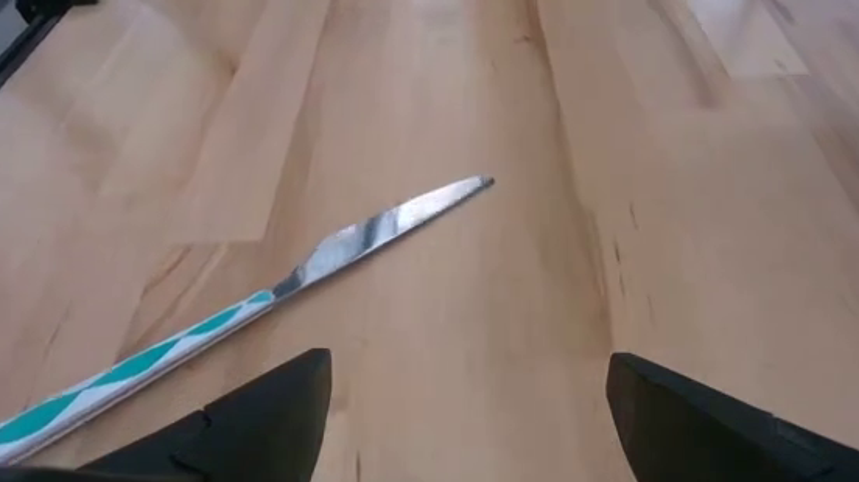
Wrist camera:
if the hand moves 70 mm straight ahead, does it still fall short of the teal-handled knife
Answer yes or no.
No
Gripper needs to face the teal-handled knife. What's the shift across and up/down (mm)? Roughly is fine.
Left by 148 mm, then down by 51 mm
